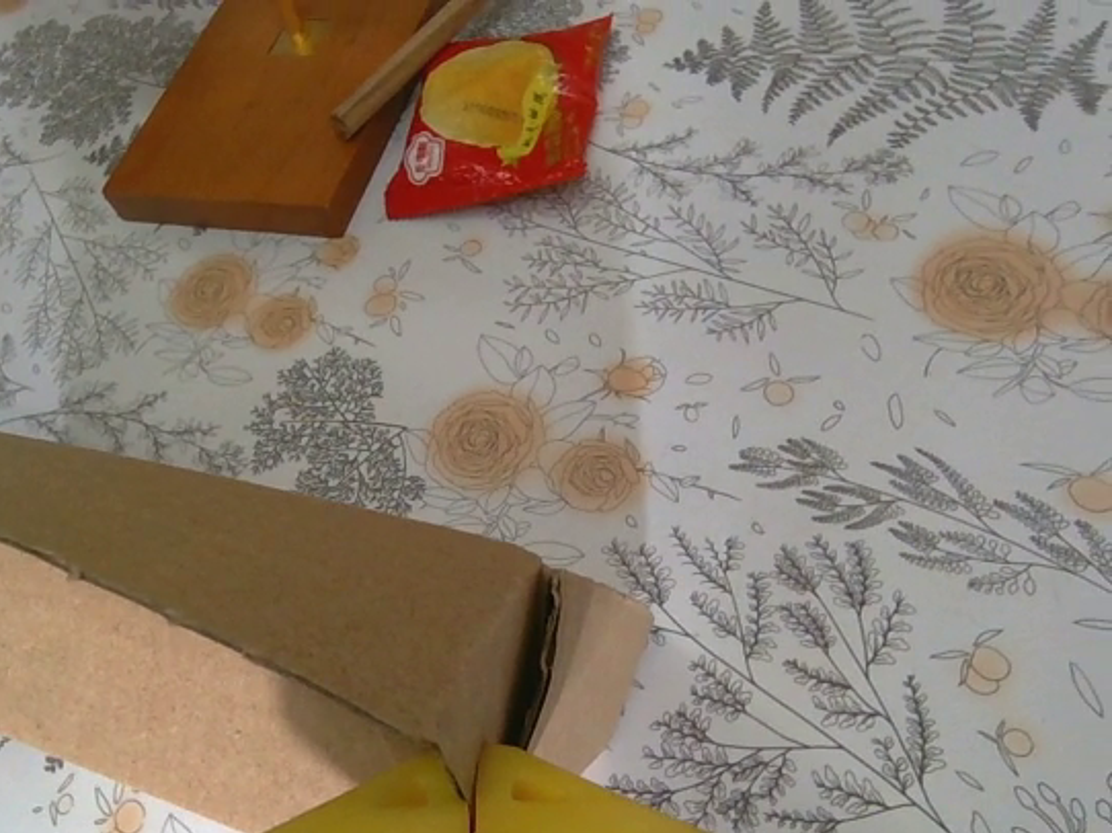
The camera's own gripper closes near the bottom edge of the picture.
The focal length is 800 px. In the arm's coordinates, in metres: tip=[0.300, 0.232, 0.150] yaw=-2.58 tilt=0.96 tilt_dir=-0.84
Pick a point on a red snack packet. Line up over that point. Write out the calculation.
Red snack packet: pixel (507, 107)
Going straight down, the gripper lands at: (471, 797)
Gap right in the image ≈ -0.006 m, ignoring height (the point only appears right of the landing spot because of the viewpoint)
Gap up in the image ≈ 0.284 m
Image right, in the arm's axes = (cos(yaw), sin(yaw)) = (cos(-2.58), sin(-2.58)) = (-0.846, -0.533)
Image up, in the arm's axes = (-sin(yaw), cos(yaw)) = (0.533, -0.846)
Move = gap right · image right + gap up · image up = -0.006 · (-0.846, -0.533) + 0.284 · (0.533, -0.846) = (0.156, -0.237) m
New position = tip + move = (0.300, 0.232) + (0.156, -0.237) = (0.456, -0.005) m
Length of the move = √(0.156² + (-0.237)²) = 0.284 m
Lined up before the move (within 0.02 m)? 0.284 ≥ 0.02, so no
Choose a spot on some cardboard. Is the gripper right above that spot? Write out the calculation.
Cardboard: pixel (239, 647)
Going straight down, the gripper lands at: (471, 797)
Gap right in the image ≈ -0.025 m
Gap up in the image ≈ 0.016 m
Image right, in the arm's axes = (cos(yaw), sin(yaw)) = (cos(-2.58), sin(-2.58)) = (-0.846, -0.533)
Image up, in the arm's axes = (-sin(yaw), cos(yaw)) = (0.533, -0.846)
Move = gap right · image right + gap up · image up = -0.025 · (-0.846, -0.533) + 0.016 · (0.533, -0.846) = (0.030, 0.000) m
New position = tip + move = (0.300, 0.232) + (0.030, 0.000) = (0.330, 0.232) m
Length of the move = √(0.030² + 0.000²) = 0.030 m
Lined up (within 0.02 m)? 0.030 ≥ 0.02, so no
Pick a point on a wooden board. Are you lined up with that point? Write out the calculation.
Wooden board: pixel (239, 148)
Going straight down, the gripper lands at: (471, 797)
Gap right in the image ≈ -0.125 m
Gap up in the image ≈ 0.289 m
Image right, in the arm's axes = (cos(yaw), sin(yaw)) = (cos(-2.58), sin(-2.58)) = (-0.846, -0.533)
Image up, in the arm's axes = (-sin(yaw), cos(yaw)) = (0.533, -0.846)
Move = gap right · image right + gap up · image up = -0.125 · (-0.846, -0.533) + 0.289 · (0.533, -0.846) = (0.260, -0.178) m
New position = tip + move = (0.300, 0.232) + (0.260, -0.178) = (0.560, 0.054) m
Length of the move = √(0.260² + (-0.178)²) = 0.315 m
Lined up (within 0.02 m)? 0.315 ≥ 0.02, so no
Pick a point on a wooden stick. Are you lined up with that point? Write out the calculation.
Wooden stick: pixel (384, 91)
Going straight down, the gripper lands at: (471, 797)
Gap right in the image ≈ -0.056 m
Gap up in the image ≈ 0.295 m
Image right, in the arm's axes = (cos(yaw), sin(yaw)) = (cos(-2.58), sin(-2.58)) = (-0.846, -0.533)
Image up, in the arm's axes = (-sin(yaw), cos(yaw)) = (0.533, -0.846)
Move = gap right · image right + gap up · image up = -0.056 · (-0.846, -0.533) + 0.295 · (0.533, -0.846) = (0.205, -0.220) m
New position = tip + move = (0.300, 0.232) + (0.205, -0.220) = (0.505, 0.012) m
Length of the move = √(0.205² + (-0.220)²) = 0.301 m
Lined up (within 0.02 m)? 0.301 ≥ 0.02, so no
